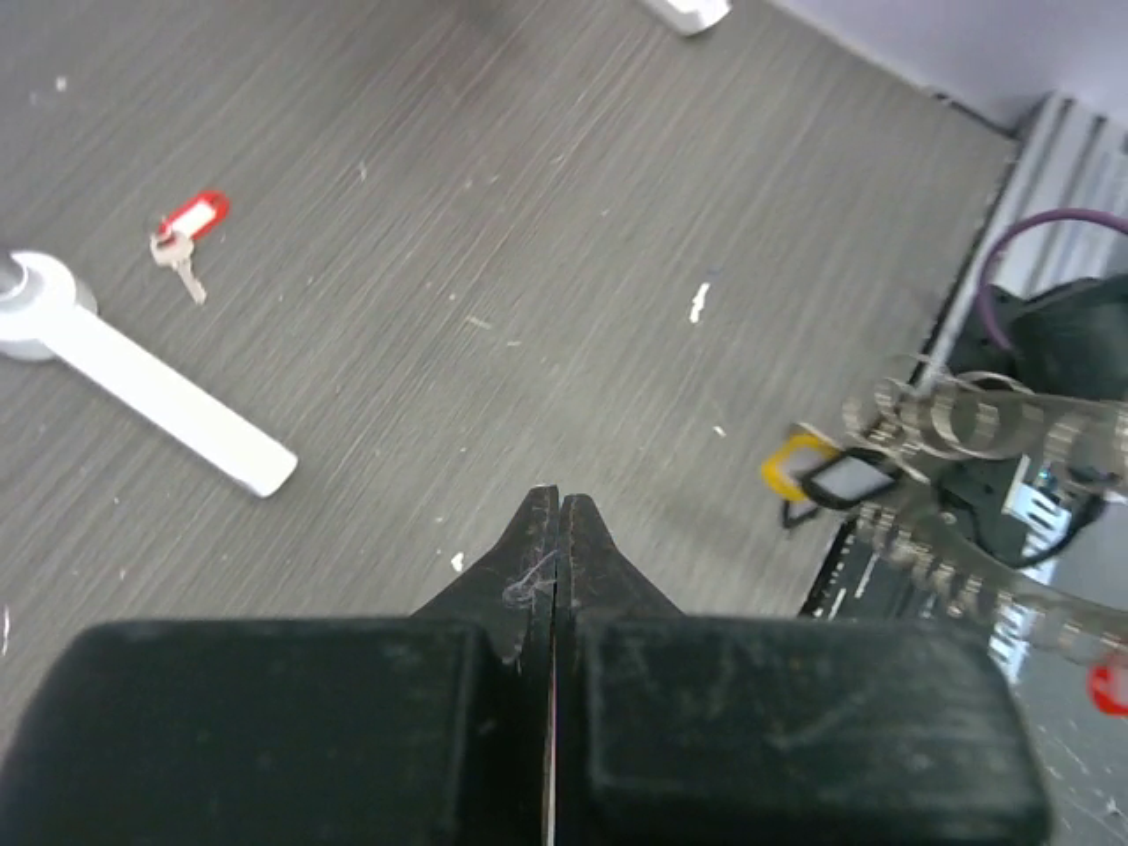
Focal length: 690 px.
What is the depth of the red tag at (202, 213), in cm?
44.0
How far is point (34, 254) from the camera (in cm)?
39.0
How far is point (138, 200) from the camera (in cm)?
44.3
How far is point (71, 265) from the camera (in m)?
0.425
